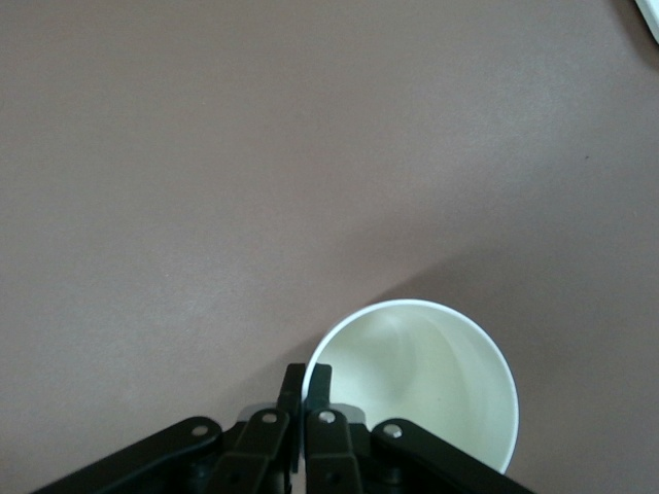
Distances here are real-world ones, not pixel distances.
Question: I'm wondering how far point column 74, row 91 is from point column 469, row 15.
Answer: I'd say 27.2 cm.

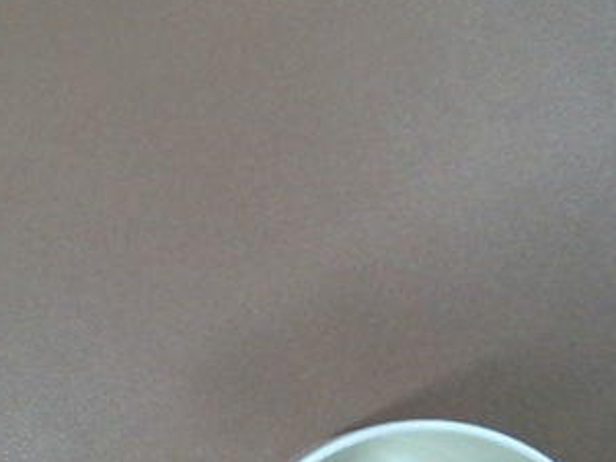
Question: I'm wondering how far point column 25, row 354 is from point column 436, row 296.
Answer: I'd say 12.0 cm.

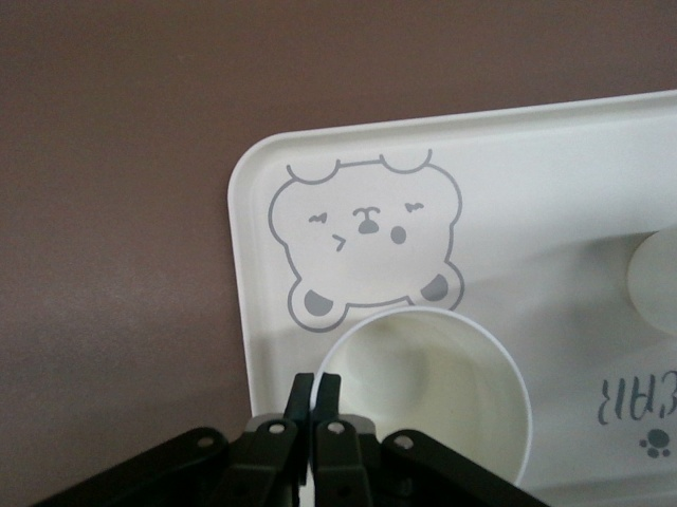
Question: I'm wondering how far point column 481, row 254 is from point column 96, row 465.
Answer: I'd say 23.2 cm.

